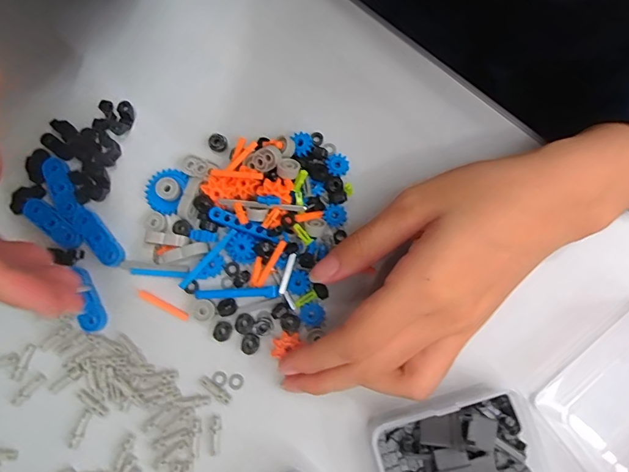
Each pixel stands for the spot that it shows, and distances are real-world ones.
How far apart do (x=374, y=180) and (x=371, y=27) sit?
106 millimetres

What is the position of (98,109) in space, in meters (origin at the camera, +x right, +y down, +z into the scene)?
(-0.126, -0.074, 0.241)

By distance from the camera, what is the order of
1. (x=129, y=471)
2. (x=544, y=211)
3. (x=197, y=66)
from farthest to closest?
1. (x=197, y=66)
2. (x=129, y=471)
3. (x=544, y=211)

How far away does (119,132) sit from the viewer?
242mm

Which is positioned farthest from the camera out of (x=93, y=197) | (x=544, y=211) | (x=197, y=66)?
(x=197, y=66)

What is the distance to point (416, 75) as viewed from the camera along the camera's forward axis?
26.1 cm

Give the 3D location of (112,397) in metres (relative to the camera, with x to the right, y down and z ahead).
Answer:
(-0.105, 0.084, 0.213)

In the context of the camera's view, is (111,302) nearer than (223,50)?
Yes

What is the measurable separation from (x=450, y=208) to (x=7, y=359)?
0.24m

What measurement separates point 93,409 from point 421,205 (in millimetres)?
195

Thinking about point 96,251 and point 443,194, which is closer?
point 443,194

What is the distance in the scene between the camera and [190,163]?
0.24m

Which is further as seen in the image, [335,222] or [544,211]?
[335,222]

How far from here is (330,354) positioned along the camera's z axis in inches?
7.33

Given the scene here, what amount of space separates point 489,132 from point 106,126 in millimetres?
226

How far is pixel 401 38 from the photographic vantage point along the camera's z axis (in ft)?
0.88

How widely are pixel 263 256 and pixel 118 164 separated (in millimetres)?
103

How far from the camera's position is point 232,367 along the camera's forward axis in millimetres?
220

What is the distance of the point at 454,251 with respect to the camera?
6.82 inches

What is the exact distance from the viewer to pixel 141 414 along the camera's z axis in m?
0.21

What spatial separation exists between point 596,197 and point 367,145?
0.392 ft

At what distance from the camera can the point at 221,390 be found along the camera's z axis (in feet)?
0.70

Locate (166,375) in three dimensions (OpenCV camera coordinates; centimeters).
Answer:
(-7.7, 7.3, 21.5)
